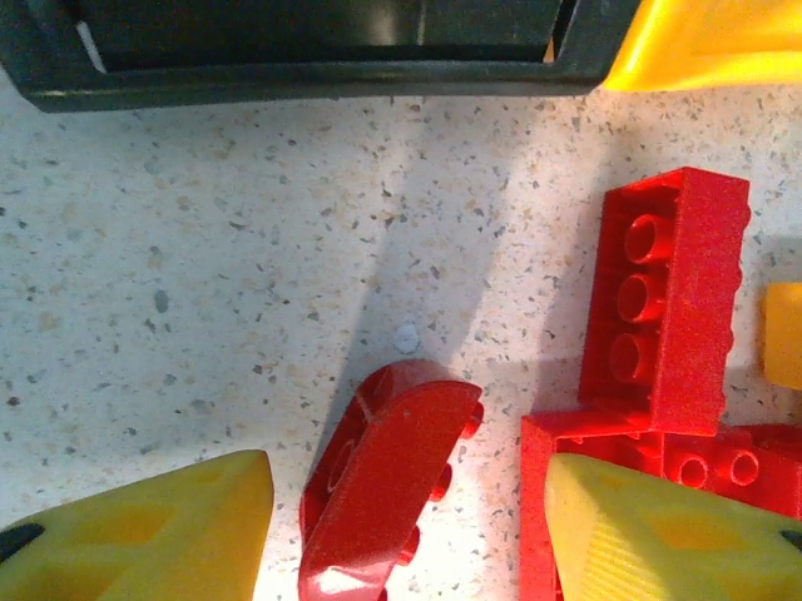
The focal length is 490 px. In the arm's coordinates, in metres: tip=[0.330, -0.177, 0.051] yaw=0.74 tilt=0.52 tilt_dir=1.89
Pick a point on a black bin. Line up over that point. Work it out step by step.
Black bin: pixel (313, 61)
Where the gripper would land: (395, 459)
Gap right in the picture ≈ -0.018 m
Gap up in the picture ≈ 0.081 m
Picture right, in the arm's axes = (cos(yaw), sin(yaw)) = (cos(0.74), sin(0.74)) = (0.738, 0.674)
Picture up, in the arm's axes = (-sin(yaw), cos(yaw)) = (-0.674, 0.738)
Move = gap right × picture right + gap up × picture up = -0.018 × (0.738, 0.674) + 0.081 × (-0.674, 0.738) = (-0.068, 0.048) m
Goal = tip + move = (0.330, -0.177) + (-0.068, 0.048) = (0.262, -0.129) m
Distance to move = √((-0.068)² + 0.048²) = 0.083 m
Lined up already (within 0.02 m)? 0.083 ≥ 0.02, so no
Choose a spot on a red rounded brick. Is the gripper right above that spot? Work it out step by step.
Red rounded brick: pixel (389, 488)
Where the gripper would land: (395, 459)
Gap right in the picture ≈ -0.002 m
Gap up in the picture ≈ -0.006 m
Picture right, in the arm's axes = (cos(yaw), sin(yaw)) = (cos(0.74), sin(0.74)) = (0.738, 0.674)
Picture up, in the arm's axes = (-sin(yaw), cos(yaw)) = (-0.674, 0.738)
Move = gap right × picture right + gap up × picture up = -0.002 × (0.738, 0.674) + (-0.006) × (-0.674, 0.738) = (0.003, -0.006) m
Goal = tip + move = (0.330, -0.177) + (0.003, -0.006) = (0.333, -0.183) m
Distance to move = √(0.003² + (-0.006)²) = 0.007 m
Lined up (within 0.02 m)? 0.007 < 0.02, so yes
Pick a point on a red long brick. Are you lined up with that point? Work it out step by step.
Red long brick: pixel (664, 301)
Where the gripper would land: (395, 459)
Gap right in the picture ≈ 0.070 m
Gap up in the picture ≈ 0.034 m
Picture right, in the arm's axes = (cos(yaw), sin(yaw)) = (cos(0.74), sin(0.74)) = (0.738, 0.674)
Picture up, in the arm's axes = (-sin(yaw), cos(yaw)) = (-0.674, 0.738)
Move = gap right × picture right + gap up × picture up = 0.070 × (0.738, 0.674) + 0.034 × (-0.674, 0.738) = (0.029, 0.072) m
Goal = tip + move = (0.330, -0.177) + (0.029, 0.072) = (0.359, -0.105) m
Distance to move = √(0.029² + 0.072²) = 0.078 m
Lined up (within 0.02 m)? 0.078 ≥ 0.02, so no
